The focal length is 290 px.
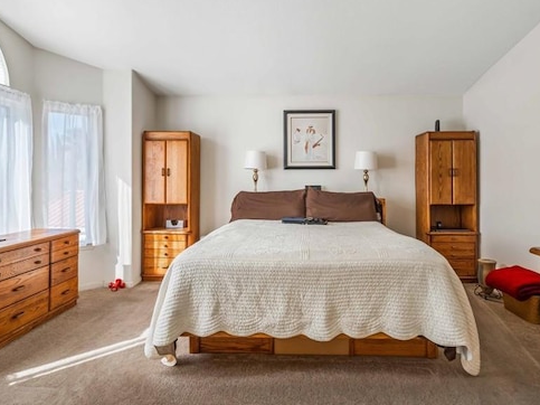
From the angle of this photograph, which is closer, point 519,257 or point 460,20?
point 460,20

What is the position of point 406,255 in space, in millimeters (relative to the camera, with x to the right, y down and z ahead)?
(801, 308, 1620)

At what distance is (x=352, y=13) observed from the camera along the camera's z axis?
7.24 feet

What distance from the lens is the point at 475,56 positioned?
2.74 m

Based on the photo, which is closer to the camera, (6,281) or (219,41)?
(6,281)

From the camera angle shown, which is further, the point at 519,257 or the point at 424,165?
the point at 424,165

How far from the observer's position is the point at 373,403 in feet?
4.71

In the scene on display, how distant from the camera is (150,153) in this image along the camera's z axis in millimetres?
3619

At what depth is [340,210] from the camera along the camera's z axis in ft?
11.0

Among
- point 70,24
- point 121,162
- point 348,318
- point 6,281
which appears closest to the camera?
point 348,318

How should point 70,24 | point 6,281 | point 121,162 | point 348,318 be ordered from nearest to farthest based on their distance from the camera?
point 348,318
point 6,281
point 70,24
point 121,162

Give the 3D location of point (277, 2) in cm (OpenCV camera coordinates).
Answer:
(7, -151, 213)

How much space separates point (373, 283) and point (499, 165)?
97.6 inches

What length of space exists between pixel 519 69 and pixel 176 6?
310cm

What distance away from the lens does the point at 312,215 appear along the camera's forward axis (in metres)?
3.40

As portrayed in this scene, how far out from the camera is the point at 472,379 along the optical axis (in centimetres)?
156

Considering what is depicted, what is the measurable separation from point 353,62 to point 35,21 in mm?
2913

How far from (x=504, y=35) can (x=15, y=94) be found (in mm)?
4449

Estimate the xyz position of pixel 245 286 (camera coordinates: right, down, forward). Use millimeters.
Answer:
(-130, 475, 1648)

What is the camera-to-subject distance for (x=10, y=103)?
272 cm

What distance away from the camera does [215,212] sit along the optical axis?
13.2 ft

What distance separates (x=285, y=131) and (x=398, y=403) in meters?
3.20

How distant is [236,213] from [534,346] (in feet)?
9.57
